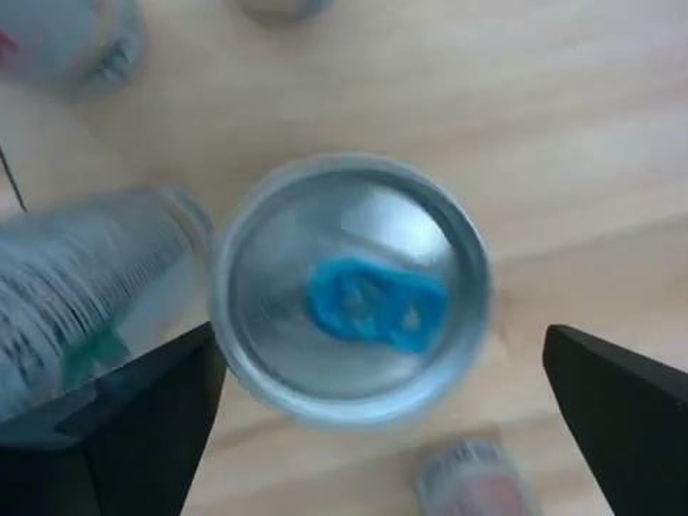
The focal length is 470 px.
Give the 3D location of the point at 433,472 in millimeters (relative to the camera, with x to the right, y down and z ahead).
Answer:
(56, 133, 285)

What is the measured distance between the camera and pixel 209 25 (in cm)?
19.4

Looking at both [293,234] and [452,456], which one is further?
[452,456]

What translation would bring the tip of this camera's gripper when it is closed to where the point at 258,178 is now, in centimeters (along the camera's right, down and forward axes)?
(-4.9, -5.6, 9.9)

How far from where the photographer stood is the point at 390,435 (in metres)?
0.298

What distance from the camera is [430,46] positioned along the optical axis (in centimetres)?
19.8

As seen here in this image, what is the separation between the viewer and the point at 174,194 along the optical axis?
0.194m

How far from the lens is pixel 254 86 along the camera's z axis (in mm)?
200

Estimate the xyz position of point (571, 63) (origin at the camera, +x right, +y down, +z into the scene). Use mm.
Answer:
(99, -85, 202)

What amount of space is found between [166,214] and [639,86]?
20.9 cm

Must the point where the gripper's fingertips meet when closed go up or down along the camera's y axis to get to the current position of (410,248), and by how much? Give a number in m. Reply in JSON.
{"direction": "up", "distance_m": 0.022}

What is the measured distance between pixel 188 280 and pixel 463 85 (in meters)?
0.141

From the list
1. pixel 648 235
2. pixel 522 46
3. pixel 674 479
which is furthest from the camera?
pixel 648 235

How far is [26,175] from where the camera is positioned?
0.205 m

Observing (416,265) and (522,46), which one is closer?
(416,265)

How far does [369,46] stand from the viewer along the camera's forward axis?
19.7 centimetres

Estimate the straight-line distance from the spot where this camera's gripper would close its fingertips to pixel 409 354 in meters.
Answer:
0.008

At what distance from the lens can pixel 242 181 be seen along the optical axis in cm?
20.9

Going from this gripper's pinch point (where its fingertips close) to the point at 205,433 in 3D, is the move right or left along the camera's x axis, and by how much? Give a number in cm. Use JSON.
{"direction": "left", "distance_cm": 3.8}

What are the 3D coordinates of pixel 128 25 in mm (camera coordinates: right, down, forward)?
(-82, -89, 177)

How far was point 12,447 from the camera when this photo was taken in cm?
4.6

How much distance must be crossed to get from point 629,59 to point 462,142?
0.081 m

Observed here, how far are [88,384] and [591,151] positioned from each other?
0.719 ft

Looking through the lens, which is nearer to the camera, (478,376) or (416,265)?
(416,265)

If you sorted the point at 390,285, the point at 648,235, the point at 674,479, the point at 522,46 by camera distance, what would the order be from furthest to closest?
the point at 648,235
the point at 522,46
the point at 390,285
the point at 674,479

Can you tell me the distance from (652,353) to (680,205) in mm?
118

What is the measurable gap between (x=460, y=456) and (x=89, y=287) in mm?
250
